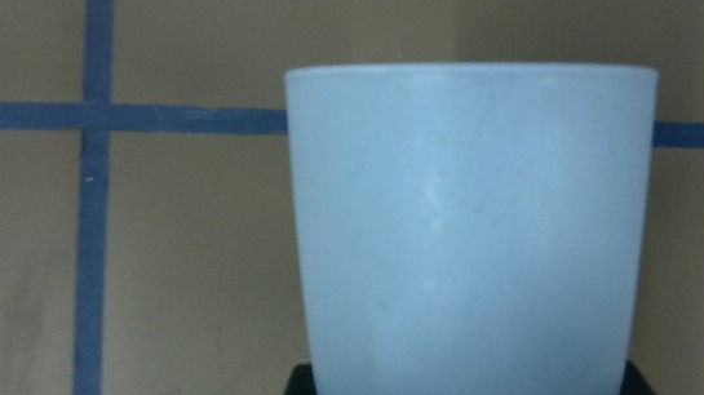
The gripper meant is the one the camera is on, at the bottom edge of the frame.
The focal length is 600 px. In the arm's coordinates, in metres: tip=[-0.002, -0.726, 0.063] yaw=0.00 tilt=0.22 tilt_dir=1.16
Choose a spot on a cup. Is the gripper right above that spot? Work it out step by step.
Cup: at (469, 196)
Spot straight below the gripper: (460, 389)
Offset right in the picture ≈ -0.007 m
Offset up in the picture ≈ 0.048 m
Picture right, in the arm's axes = (cos(yaw), sin(yaw)) = (cos(0.00), sin(0.00)) = (1.000, 0.000)
Picture up, in the arm's axes = (-sin(yaw), cos(yaw)) = (0.000, 1.000)
Move = offset right × picture right + offset up × picture up = -0.007 × (1.000, 0.000) + 0.048 × (0.000, 1.000) = (-0.007, 0.048) m
New position = tip + move = (-0.002, -0.726) + (-0.007, 0.048) = (-0.009, -0.678) m
Length of the move = √((-0.007)² + 0.048²) = 0.049 m
Lined up (within 0.02 m)? 0.049 ≥ 0.02, so no
